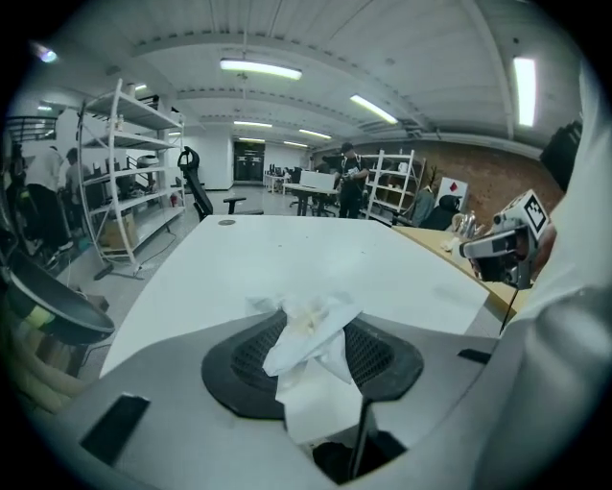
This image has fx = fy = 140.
### How far off is the spot at <359, 145> from whoever took this picture, in meters? Number only.
4.77

### How far off is the spot at <247, 157> from whoever took this picture, in meters? Number only.
5.65

### How far off is the spot at <282, 126> from whoever took this picture, in meters? Number only.
4.33

### How far off is the spot at <206, 134> from whoever took this picture, in meters? Number only.
4.10

### How far off is the spot at <237, 155> from whoever took this picture, in meters? Number only.
5.52

### How far off is the spot at <201, 321> from whoever took this picture, in meters? Number only.
0.15

### Give me the range from the camera to the spot at <276, 277>. (in meters) Number only.
0.25

